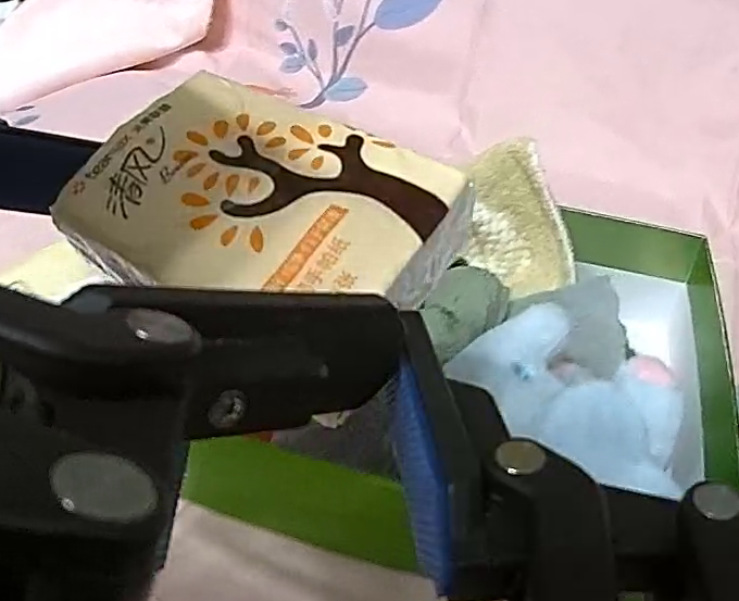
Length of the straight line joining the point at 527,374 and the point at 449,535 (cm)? 16.4
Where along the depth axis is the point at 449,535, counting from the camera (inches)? 3.0
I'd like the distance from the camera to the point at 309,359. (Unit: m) 0.084
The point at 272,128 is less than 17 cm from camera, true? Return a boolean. True
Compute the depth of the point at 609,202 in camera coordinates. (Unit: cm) 48.8
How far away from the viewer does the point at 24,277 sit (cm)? 30.9
